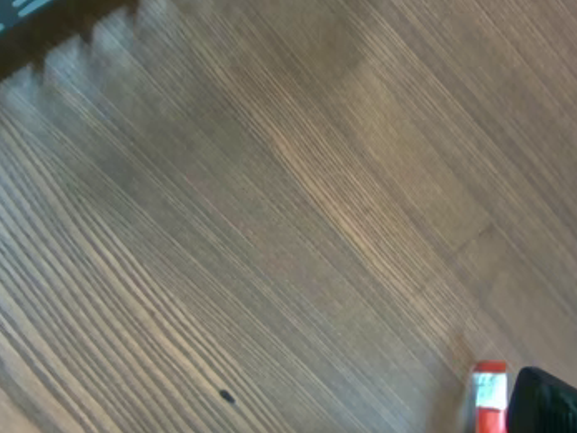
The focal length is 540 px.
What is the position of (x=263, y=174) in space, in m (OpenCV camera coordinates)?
(-0.019, -0.031, 0.389)

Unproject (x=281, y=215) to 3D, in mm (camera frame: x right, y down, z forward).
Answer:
(-6, -1, 393)

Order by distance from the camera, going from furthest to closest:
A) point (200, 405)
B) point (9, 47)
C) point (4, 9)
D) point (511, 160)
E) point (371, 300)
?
point (511, 160), point (371, 300), point (200, 405), point (9, 47), point (4, 9)

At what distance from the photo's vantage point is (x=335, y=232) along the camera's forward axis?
1.330 ft

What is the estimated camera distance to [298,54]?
15.51 inches

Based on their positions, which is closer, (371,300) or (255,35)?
(255,35)

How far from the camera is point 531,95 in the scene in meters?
0.451

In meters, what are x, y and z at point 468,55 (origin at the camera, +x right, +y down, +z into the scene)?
(0.139, -0.126, 0.433)

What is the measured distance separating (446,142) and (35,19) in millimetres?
311

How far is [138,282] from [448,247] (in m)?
0.237

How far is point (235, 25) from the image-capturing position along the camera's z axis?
0.380 m

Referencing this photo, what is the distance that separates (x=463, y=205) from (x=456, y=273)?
54 millimetres

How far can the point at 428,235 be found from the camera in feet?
1.402

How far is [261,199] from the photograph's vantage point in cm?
38.9

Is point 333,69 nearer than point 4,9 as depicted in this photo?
No

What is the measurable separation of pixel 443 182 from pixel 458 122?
4.9 centimetres

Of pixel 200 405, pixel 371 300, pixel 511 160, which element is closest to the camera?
pixel 200 405

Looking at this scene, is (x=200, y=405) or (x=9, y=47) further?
(x=200, y=405)

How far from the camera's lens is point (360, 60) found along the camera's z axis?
16.06 inches

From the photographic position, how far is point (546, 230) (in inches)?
18.00

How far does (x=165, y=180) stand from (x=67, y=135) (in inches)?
2.83

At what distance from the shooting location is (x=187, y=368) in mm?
377

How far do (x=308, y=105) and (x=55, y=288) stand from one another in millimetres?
219
